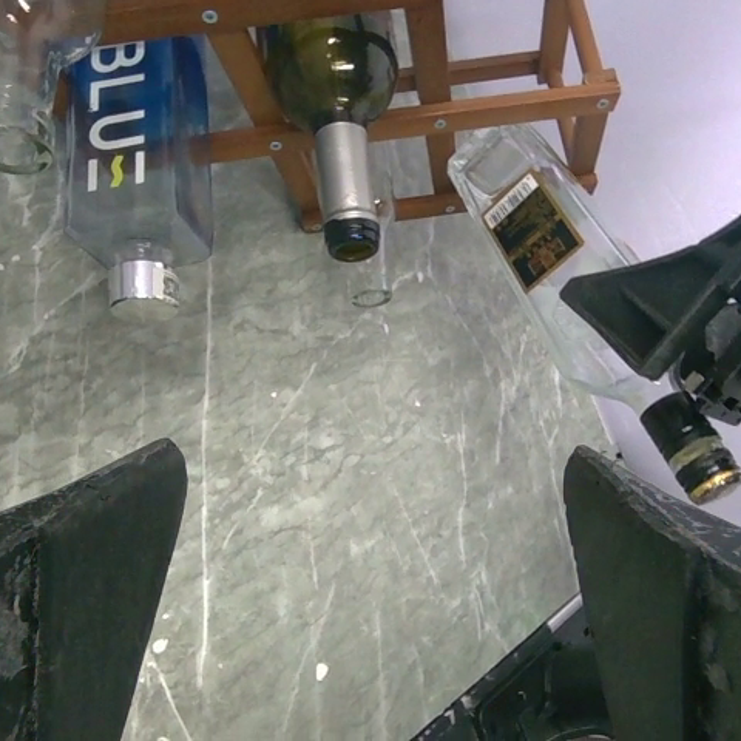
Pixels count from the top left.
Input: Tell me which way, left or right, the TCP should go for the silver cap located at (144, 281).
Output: left
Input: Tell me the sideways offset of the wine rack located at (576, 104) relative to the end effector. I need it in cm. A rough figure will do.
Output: right by 11 cm
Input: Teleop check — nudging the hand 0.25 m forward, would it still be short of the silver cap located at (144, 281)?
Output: no
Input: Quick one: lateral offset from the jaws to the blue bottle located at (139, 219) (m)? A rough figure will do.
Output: left by 0.12 m
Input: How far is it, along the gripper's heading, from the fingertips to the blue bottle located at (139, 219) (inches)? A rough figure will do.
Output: 7 in
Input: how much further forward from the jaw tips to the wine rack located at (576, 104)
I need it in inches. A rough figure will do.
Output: 12 in
